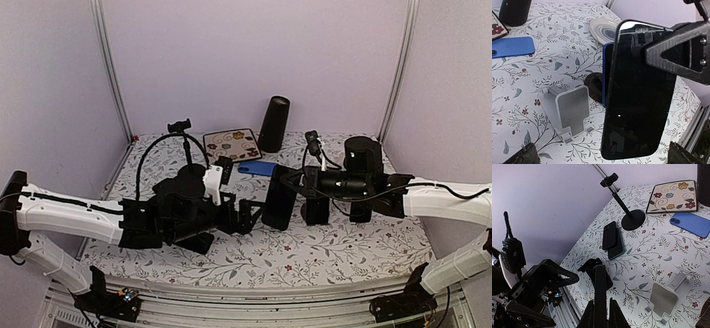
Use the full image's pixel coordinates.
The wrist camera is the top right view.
The black phone located at (638,104) right of the gripper? (yes/no) yes
Measured only along the gripper's pointing direction, how far away from the fingertips is the black phone located at (638,104)? 5.8 cm
does the gripper's pointing line pass within 5 cm of the grey phone stand located at (571,112)
(yes/no) no
How far to go forward till I'm level with the grey phone stand located at (571,112)? 14.4 cm
